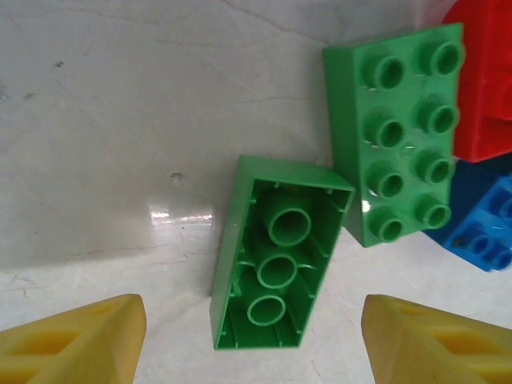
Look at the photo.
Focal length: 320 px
1. How far forward until the jaws are level with the green lego at pixel [394, 112], in centimeters? Format: JSON
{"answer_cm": 1.9}
2. How far do I shift left or right to line up with the green lego at pixel [394, 112], in centimeters? Format: JSON Use signs: + is right.
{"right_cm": 3.9}
3. What planar move lines the claw up with the red lego at pixel [484, 130], no forward motion, in centimeters? Format: JSON Count right and up as positive.
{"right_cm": 6.9, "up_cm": 4.9}
4. How far left or right of the fingertips is the large blue lego at pixel [477, 234], in centimeters? Format: JSON Use signs: + is right.
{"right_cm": 8.0}
5. How far forward is the large blue lego at pixel [477, 234], measured from the fingertips along where the gripper points, in centimeters? Format: JSON
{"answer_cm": 2.6}
